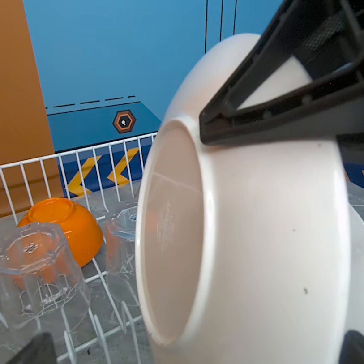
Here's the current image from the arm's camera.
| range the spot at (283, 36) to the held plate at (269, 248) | 0.069 meters |
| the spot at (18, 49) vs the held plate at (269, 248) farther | the spot at (18, 49) |
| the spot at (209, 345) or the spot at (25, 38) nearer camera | the spot at (209, 345) |
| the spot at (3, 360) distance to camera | 0.330 meters |
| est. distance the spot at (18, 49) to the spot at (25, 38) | 0.018 meters |
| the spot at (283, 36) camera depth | 0.104 meters |
